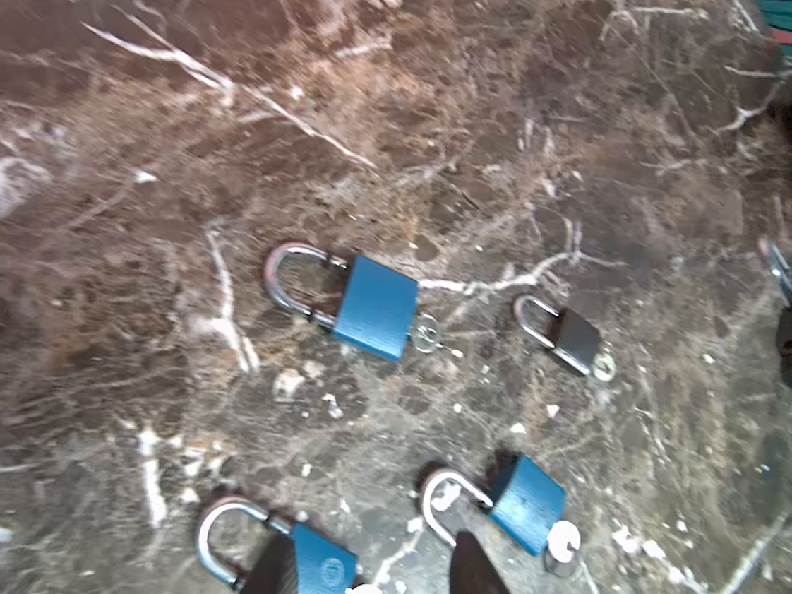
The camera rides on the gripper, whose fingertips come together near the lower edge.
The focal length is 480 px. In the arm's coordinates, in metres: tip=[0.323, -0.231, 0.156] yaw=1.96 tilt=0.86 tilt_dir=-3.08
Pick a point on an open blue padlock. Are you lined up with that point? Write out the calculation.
Open blue padlock: pixel (527, 501)
Spot straight below the gripper: (255, 506)
Gap right in the picture ~ 0.141 m
Gap up in the picture ~ -0.002 m
Picture right, in the arm's axes = (cos(yaw), sin(yaw)) = (cos(1.96), sin(1.96)) = (-0.379, 0.925)
Picture up, in the arm's axes = (-sin(yaw), cos(yaw)) = (-0.925, -0.379)
Move = gap right * picture right + gap up * picture up = 0.141 * (-0.379, 0.925) + (-0.002) * (-0.925, -0.379) = (-0.052, 0.131) m
Goal = tip + move = (0.323, -0.231) + (-0.052, 0.131) = (0.271, -0.100) m
Length of the move = sqrt((-0.052)**2 + 0.131**2) = 0.141 m
Lined up (within 0.02 m)? 0.141 >= 0.02, so no
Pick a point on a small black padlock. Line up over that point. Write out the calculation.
Small black padlock: pixel (575, 341)
Spot straight below the gripper: (255, 506)
Gap right in the picture ~ 0.188 m
Gap up in the picture ~ 0.083 m
Picture right, in the arm's axes = (cos(yaw), sin(yaw)) = (cos(1.96), sin(1.96)) = (-0.379, 0.925)
Picture up, in the arm's axes = (-sin(yaw), cos(yaw)) = (-0.925, -0.379)
Move = gap right * picture right + gap up * picture up = 0.188 * (-0.379, 0.925) + 0.083 * (-0.925, -0.379) = (-0.148, 0.142) m
Goal = tip + move = (0.323, -0.231) + (-0.148, 0.142) = (0.175, -0.089) m
Length of the move = sqrt((-0.148)**2 + 0.142**2) = 0.205 m
Lined up before moving (within 0.02 m)? 0.205 >= 0.02, so no
